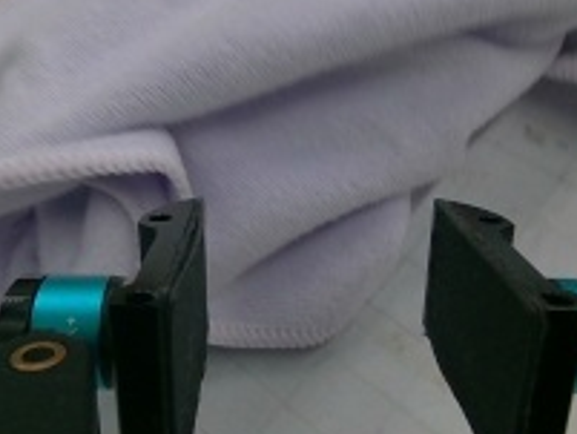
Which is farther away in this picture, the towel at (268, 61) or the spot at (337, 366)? the spot at (337, 366)
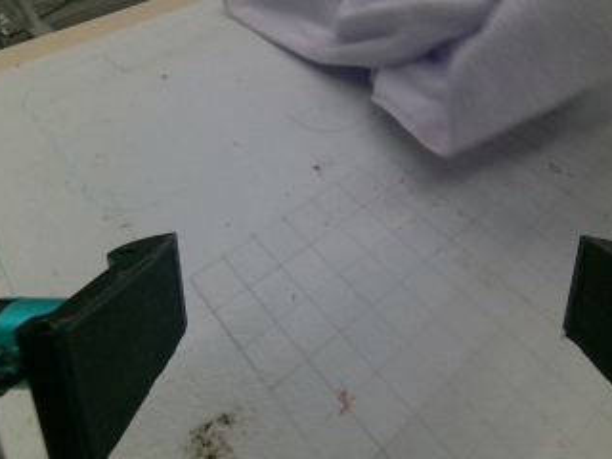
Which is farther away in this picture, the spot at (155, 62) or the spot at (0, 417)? the spot at (155, 62)
